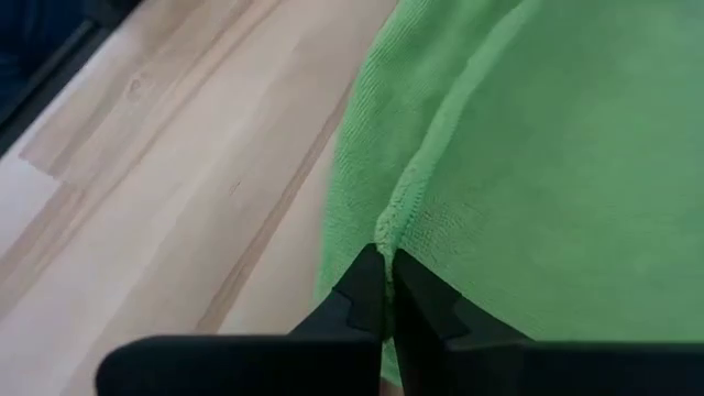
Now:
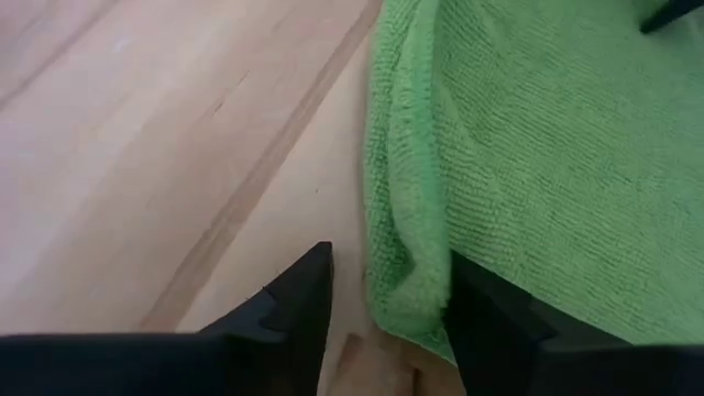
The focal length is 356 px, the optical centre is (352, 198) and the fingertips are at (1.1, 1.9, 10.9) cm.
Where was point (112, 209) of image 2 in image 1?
[166, 269]
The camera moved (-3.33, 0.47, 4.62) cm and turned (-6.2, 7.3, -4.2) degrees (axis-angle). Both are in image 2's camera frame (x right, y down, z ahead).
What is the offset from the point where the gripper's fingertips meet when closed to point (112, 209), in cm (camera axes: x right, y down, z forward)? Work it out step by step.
Same point in image 1: (166, 269)
Lens distortion: small
Without the rotation = (166, 269) rotated by (6.2, -7.3, 4.2) degrees = (103, 217)
Disparity in x = 103 - 112 = -9 px, too small to triangulate
Depth: about 10.5 cm
Right of the camera = (x - centre x) * depth / focal length = (112 - 352) * 10.5 / 356 = -7.1 cm
Down from the camera = (y - centre y) * depth / focal length = (209 - 198) * 10.5 / 356 = 0.3 cm
From the fingertips = (right, down, depth) - fingertips = (-7.1, 0.3, 10.5) - (1.1, 1.9, 10.9) = (-8.2, -1.6, -0.4) cm
If I closed now, would that point be between the fingertips? no
